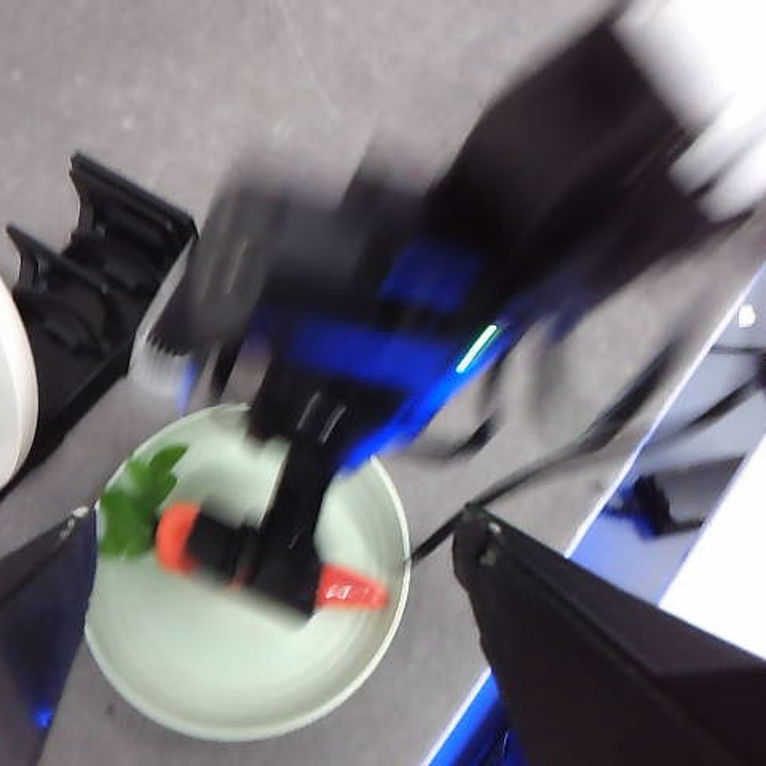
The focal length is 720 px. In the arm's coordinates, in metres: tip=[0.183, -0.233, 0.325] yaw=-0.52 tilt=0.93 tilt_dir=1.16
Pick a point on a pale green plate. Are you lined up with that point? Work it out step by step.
Pale green plate: pixel (214, 661)
Where the gripper would land, going straight down: (364, 737)
Offset right in the picture ≈ -0.083 m
Offset up in the picture ≈ 0.040 m
Picture right, in the arm's axes = (cos(yaw), sin(yaw)) = (cos(-0.52), sin(-0.52)) = (0.868, -0.497)
Picture up, in the arm's axes = (-sin(yaw), cos(yaw)) = (0.497, 0.868)
Move = offset right × picture right + offset up × picture up = -0.083 × (0.868, -0.497) + 0.040 × (0.497, 0.868) = (-0.052, 0.076) m
Target = tip + move = (0.183, -0.233) + (-0.052, 0.076) = (0.131, -0.157) m
Distance to move = √((-0.052)² + 0.076²) = 0.092 m
Lined up (within 0.02 m)? 0.092 ≥ 0.02, so no
